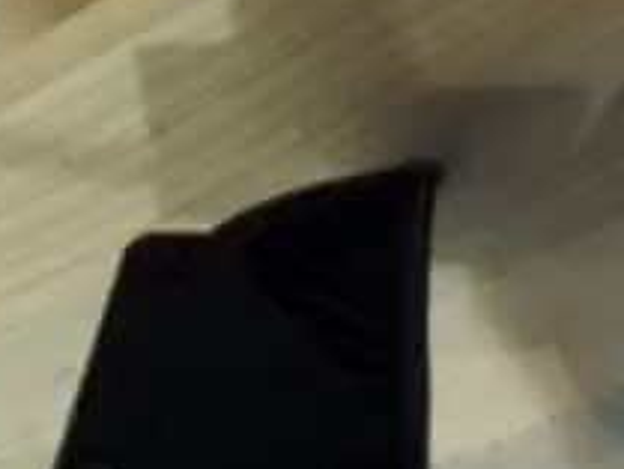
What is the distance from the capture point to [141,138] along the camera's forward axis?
0.201m

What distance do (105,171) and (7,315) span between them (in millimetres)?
43

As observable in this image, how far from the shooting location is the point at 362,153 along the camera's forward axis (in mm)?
203

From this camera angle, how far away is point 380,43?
187 mm

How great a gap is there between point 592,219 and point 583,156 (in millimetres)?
16

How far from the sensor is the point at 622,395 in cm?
24.8

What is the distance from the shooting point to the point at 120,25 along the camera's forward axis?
18.6cm

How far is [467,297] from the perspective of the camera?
22.7cm

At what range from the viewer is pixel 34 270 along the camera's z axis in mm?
222

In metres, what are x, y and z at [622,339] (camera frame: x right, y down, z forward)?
(0.068, 0.023, 0.235)

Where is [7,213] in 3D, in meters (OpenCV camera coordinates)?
(-0.057, -0.004, 0.213)

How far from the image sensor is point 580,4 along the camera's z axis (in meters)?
0.182

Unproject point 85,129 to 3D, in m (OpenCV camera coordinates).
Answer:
(-0.040, -0.019, 0.200)

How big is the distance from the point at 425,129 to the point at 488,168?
1.6cm

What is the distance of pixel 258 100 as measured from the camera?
0.642 ft
